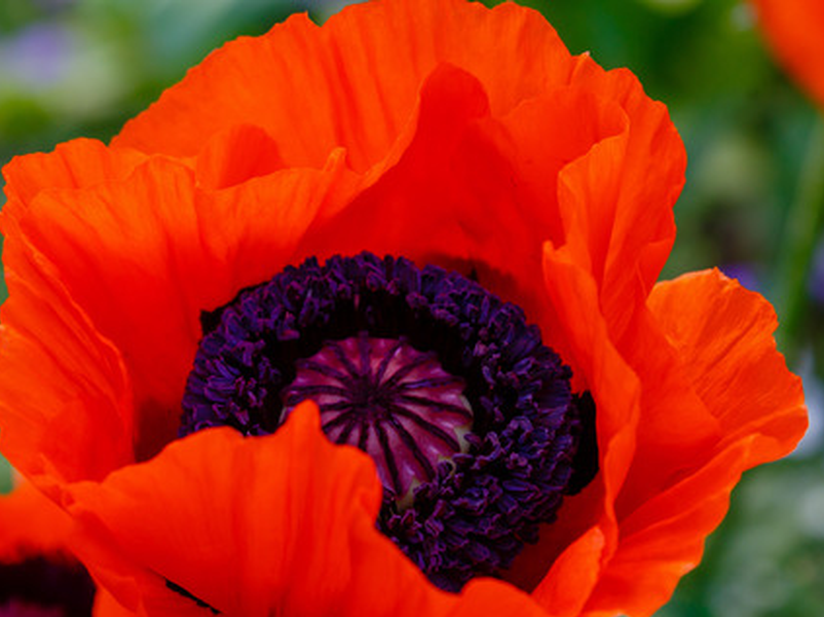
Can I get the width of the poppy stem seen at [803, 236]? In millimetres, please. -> 6 millimeters
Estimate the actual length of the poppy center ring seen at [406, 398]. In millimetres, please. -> 49 millimeters
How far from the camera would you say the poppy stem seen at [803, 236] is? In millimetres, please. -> 379 millimeters
